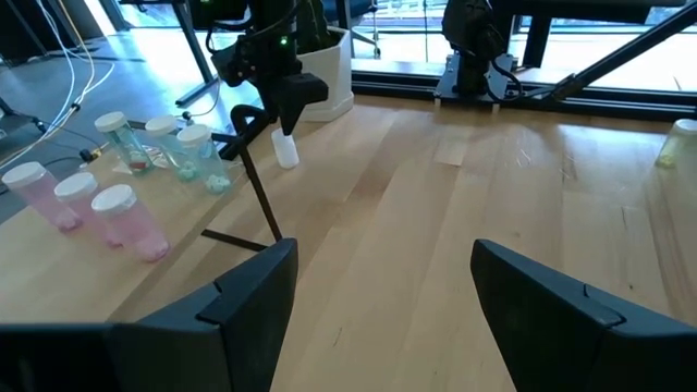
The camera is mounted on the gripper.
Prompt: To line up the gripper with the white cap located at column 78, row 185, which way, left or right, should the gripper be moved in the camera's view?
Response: Left.

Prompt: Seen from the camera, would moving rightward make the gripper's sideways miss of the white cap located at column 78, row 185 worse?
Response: Yes.

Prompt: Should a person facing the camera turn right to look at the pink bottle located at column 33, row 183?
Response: Yes.

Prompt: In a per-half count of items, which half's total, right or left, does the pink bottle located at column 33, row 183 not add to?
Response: Right.

